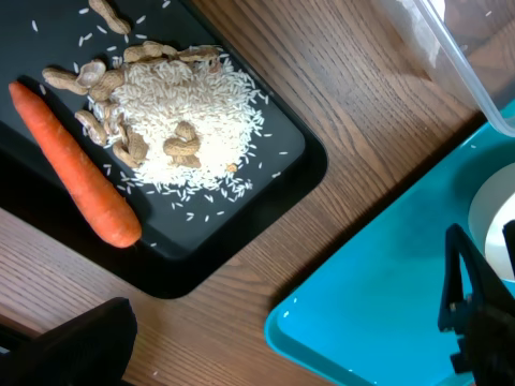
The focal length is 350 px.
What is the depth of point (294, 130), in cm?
27.7
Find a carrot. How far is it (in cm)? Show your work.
Pixel: (108, 213)
Opposite edges: (57, 174), (85, 153)
Span in pixels = √((85 - 57)² + (174 - 153)²) = 35 px
Real span ≈ 2.4 cm
Depth = focal length · real span / span in pixels = 350 · 2.4 / 35 = 24.0 cm
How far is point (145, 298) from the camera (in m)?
0.337
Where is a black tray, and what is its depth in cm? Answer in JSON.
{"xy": [182, 250], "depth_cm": 31.6}
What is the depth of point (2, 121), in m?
0.242
